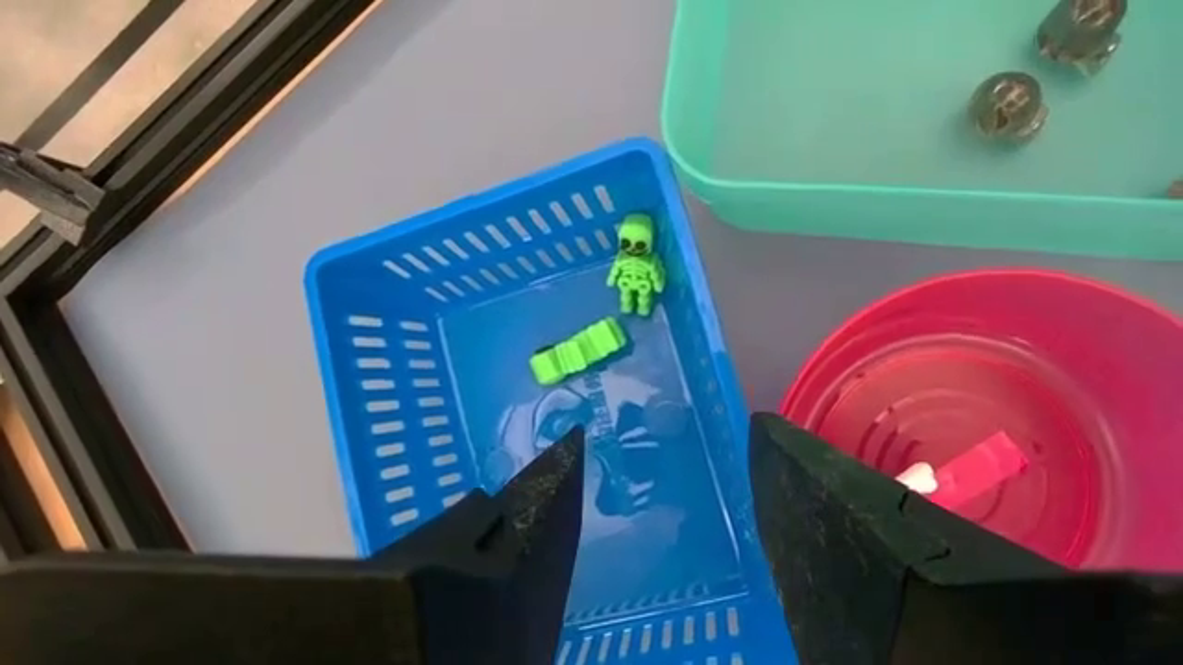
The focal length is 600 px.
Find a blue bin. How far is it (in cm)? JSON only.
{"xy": [398, 396], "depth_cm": 19.9}
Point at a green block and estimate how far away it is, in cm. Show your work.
Position in the image: (577, 348)
Edge pixels: (535, 374), (624, 329)
Size in the image = √((624 - 535)² + (374 - 329)²) = 100 px
Actual size ≈ 3.5 cm
Depth = focal length · actual size / size in the image = 600 · 3.5 / 100 = 21.0 cm
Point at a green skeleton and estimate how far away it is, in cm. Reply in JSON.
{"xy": [638, 261], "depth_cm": 19.2}
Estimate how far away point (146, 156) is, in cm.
24.6
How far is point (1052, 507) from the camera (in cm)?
17.9
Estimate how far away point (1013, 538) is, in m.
0.181
